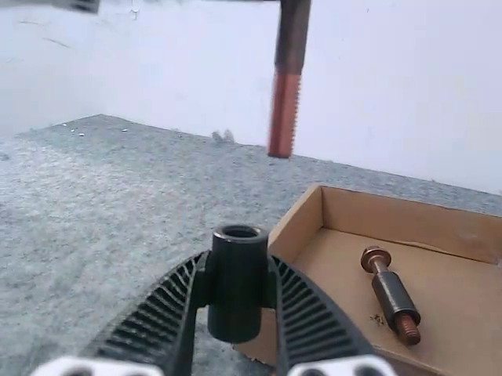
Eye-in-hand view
**5 cm of clearance, enough for the upright sleeve at [236, 294]? Write 1 for yes and 0 for no.**
1

**Tell me how long the upright sleeve at [236, 294] is, end to end.**
~3.9 cm

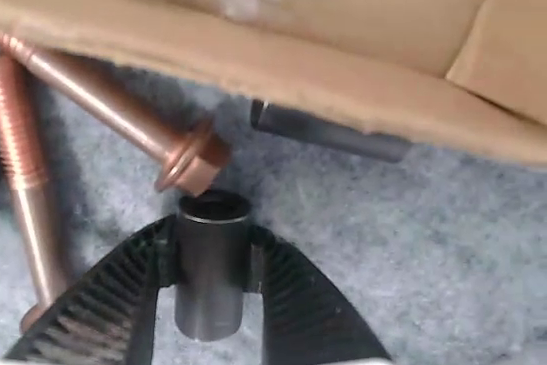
**4.2 cm of clearance, enough for the dark sleeve at [209, 279]? Write 1 for yes and 0 for no.**
1

**Tell me how long the dark sleeve at [209, 279] is, end to end.**
~3.9 cm

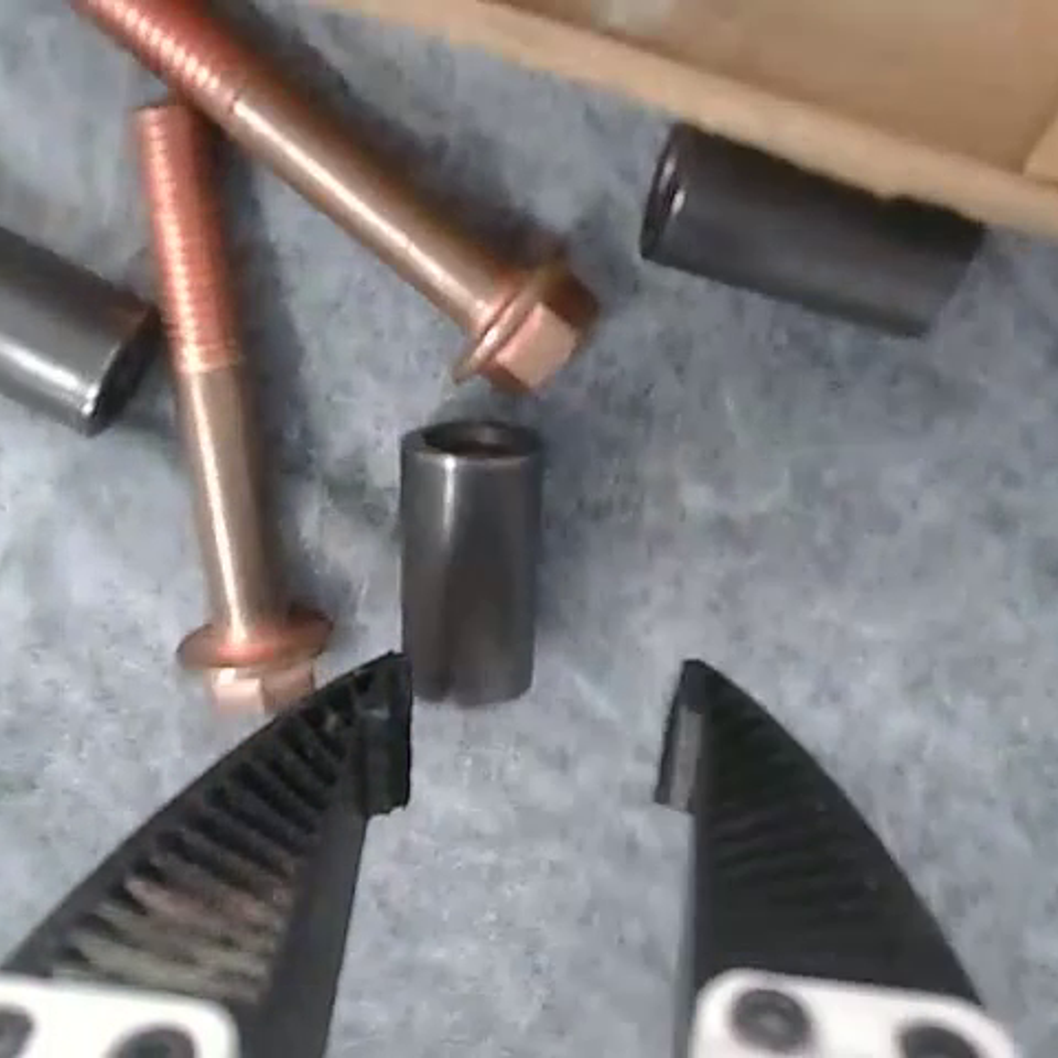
**3 cm of clearance, enough for the sleeve at [468, 563]? Write 1 for yes and 0 for no.**
1

**Tell me how long the sleeve at [468, 563] is, end to end.**
~3.7 cm

